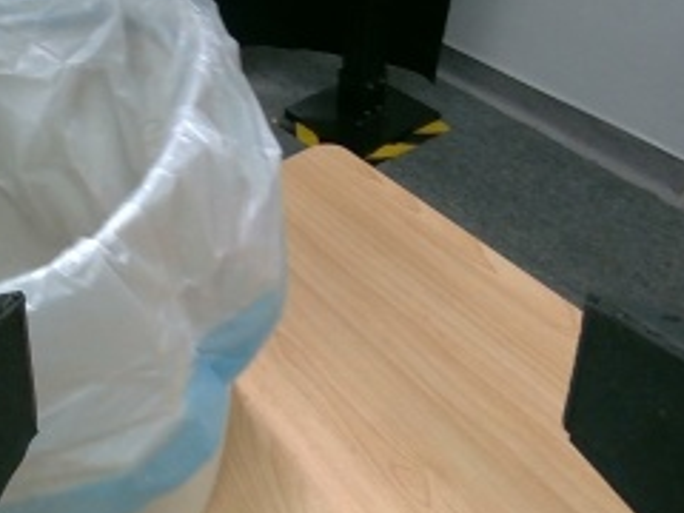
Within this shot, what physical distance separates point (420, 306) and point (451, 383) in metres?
0.068

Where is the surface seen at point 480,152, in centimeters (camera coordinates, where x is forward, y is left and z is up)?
(163.7, -33.8, 26.0)

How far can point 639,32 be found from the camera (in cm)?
143.7

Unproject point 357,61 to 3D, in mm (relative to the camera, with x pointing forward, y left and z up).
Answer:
(1594, -33, 489)

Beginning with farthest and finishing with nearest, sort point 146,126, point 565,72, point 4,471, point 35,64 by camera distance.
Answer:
point 565,72, point 146,126, point 35,64, point 4,471

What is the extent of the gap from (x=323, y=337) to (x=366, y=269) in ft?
0.248

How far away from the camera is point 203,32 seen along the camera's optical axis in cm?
24.5

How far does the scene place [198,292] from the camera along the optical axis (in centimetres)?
21.7

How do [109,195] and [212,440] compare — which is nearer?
[212,440]

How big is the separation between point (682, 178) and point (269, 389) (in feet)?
4.549

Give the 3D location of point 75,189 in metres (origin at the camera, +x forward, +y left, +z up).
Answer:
(0.331, 0.149, 0.038)

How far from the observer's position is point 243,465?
14.59 inches

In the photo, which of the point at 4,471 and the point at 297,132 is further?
the point at 297,132

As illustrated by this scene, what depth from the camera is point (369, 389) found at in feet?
1.362

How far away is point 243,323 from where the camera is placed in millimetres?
246

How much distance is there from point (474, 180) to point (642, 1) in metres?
0.485

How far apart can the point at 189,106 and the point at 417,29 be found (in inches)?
57.15

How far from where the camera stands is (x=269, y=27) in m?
1.740

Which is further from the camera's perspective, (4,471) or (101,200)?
(101,200)

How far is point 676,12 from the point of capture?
4.490 feet

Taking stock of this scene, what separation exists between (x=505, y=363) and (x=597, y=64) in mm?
1312

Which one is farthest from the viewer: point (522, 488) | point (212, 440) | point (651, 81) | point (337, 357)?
point (651, 81)

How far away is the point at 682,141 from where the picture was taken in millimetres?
1486
